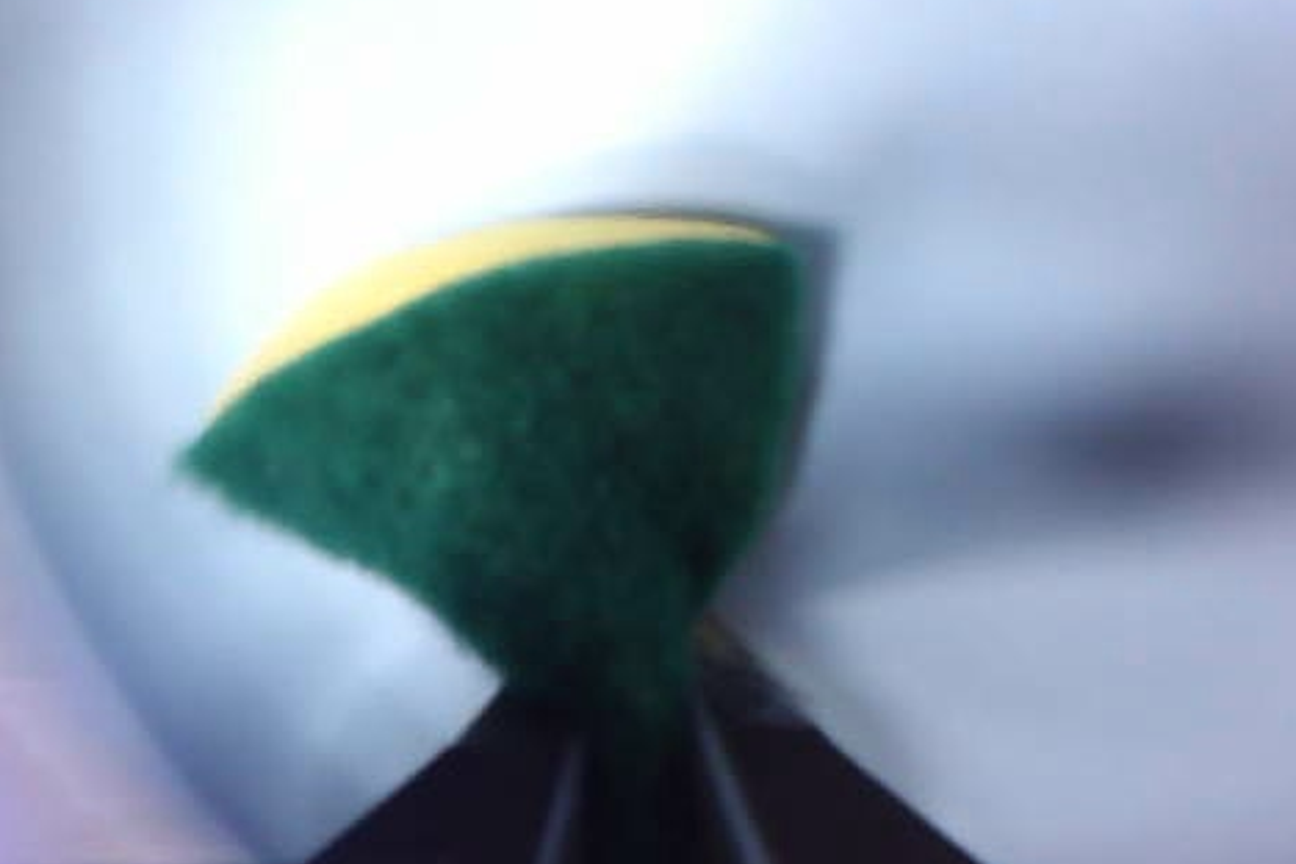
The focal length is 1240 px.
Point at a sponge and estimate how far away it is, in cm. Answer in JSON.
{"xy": [524, 419], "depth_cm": 12.8}
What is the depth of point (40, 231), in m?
0.16
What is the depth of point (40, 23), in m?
0.15
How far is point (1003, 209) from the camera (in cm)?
15.0
